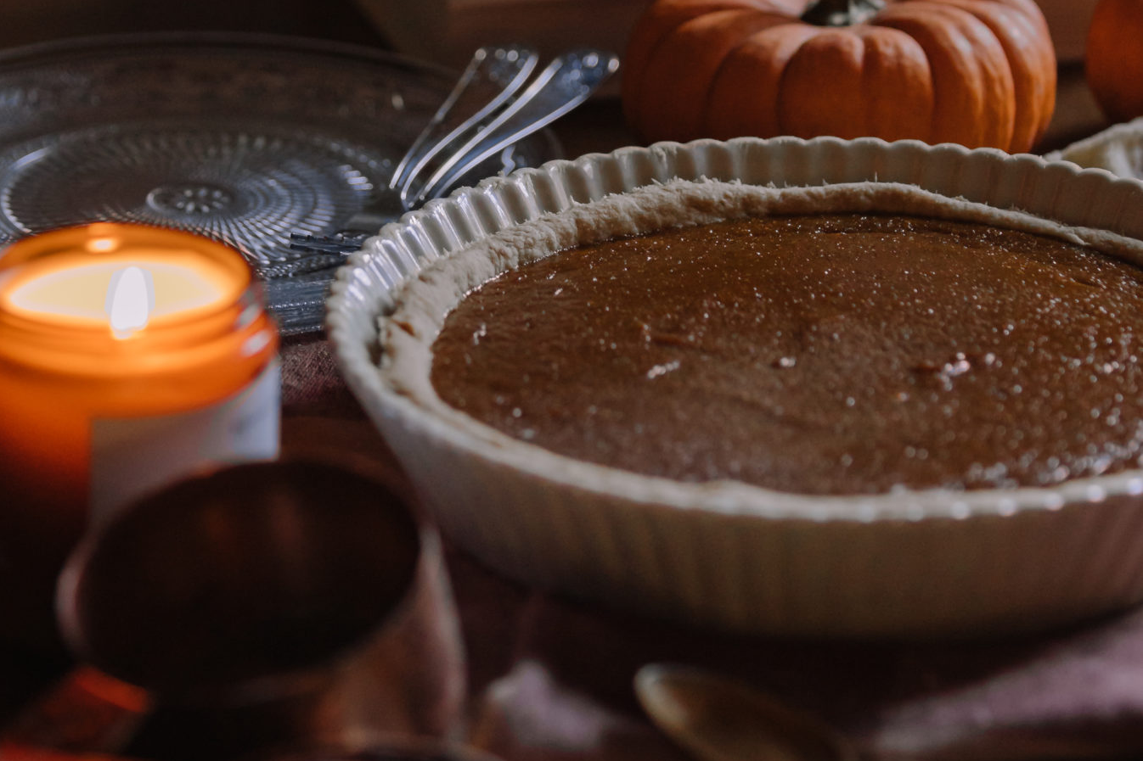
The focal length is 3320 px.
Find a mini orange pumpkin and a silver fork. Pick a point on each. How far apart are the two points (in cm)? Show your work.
Mini orange pumpkin: pixel (839, 36), depth ≈ 95.2 cm
Silver fork: pixel (470, 142), depth ≈ 92.2 cm
Gap in the image plane ≈ 11.1 cm
Depth gap = 95.2 - 92.2 = 3.0 cm
Straight-line distance = sqrt(gap in the image plane^2 + depth gap^2) = sqrt(11.1^2 + 3.0^2) = 11.5 cm
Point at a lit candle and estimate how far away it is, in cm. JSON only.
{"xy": [98, 394], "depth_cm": 69.7}
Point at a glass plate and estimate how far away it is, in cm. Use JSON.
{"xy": [196, 142], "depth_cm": 94.7}
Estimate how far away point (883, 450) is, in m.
0.734
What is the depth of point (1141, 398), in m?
0.753
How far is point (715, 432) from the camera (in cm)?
74.3
